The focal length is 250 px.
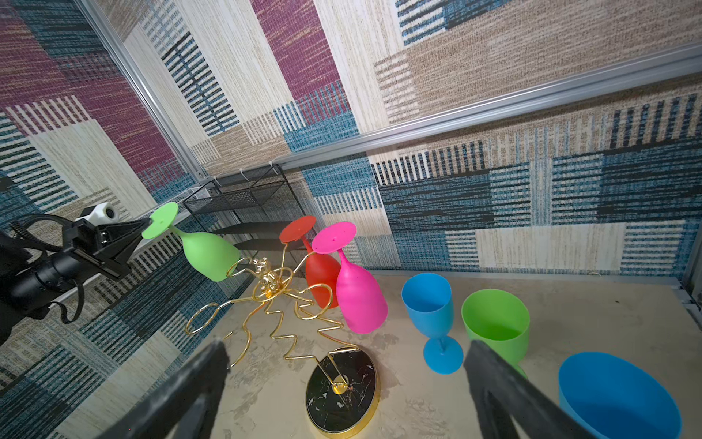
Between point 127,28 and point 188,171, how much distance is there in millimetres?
389

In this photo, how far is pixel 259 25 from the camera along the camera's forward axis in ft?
1.71

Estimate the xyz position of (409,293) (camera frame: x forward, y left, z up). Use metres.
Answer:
(0.454, -0.115, -0.133)

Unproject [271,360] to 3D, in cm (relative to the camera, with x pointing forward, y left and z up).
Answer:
(63.8, 19.4, -34.7)

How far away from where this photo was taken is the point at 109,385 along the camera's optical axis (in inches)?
26.09

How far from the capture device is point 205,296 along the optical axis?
891 mm

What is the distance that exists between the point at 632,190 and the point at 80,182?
1.21 metres

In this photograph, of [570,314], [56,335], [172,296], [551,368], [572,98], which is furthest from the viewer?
[172,296]

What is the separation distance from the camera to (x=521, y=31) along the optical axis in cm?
37.9

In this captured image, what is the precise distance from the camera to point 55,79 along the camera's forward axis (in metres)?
0.62

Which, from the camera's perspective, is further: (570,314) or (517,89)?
(570,314)

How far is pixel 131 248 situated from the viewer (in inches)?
16.98

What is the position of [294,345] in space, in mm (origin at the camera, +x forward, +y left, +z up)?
(634, 134, -310)

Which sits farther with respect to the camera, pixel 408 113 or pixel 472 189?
pixel 472 189

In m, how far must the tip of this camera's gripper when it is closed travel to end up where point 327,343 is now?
0.58

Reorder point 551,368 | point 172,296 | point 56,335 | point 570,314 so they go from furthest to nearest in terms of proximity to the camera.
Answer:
point 172,296, point 56,335, point 570,314, point 551,368

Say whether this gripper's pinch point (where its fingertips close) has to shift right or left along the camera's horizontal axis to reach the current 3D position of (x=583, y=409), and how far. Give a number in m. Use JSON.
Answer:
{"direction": "right", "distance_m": 0.274}

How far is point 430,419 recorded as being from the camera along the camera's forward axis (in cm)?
41.8

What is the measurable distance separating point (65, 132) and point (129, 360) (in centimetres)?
59.7

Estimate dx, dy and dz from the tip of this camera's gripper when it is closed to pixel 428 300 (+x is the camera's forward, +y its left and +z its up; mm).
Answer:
(376, -156, -98)

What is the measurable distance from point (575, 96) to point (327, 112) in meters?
0.44

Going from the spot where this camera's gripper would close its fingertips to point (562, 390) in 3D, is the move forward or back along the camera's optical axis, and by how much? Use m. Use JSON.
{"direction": "forward", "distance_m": 0.167}

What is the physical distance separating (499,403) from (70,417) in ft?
3.20

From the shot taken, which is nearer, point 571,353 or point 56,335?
point 571,353

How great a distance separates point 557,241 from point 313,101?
610mm

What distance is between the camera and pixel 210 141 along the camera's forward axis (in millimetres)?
783

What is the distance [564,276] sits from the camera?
53.4 cm
